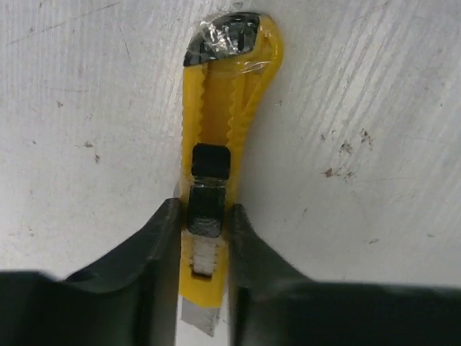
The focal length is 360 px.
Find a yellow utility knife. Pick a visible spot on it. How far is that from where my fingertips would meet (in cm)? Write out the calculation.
Where the fingertips would meet: at (205, 211), depth ≈ 14.9 cm
Yellow utility knife: at (233, 58), depth ≈ 11.7 cm
Ahead = object depth − fingertip depth = 11.7 − 14.9 = -3.2 cm
Right of the fingertips ≈ 1.1 cm
Down from the fingertips ≈ -5.4 cm
Straight-line distance = √(ahead² + right² + down²) = √((-3.2)² + 1.1² + (-5.4)²) = 6.4 cm
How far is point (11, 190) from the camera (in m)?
0.163
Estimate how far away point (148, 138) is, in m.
0.142
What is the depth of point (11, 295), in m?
0.033
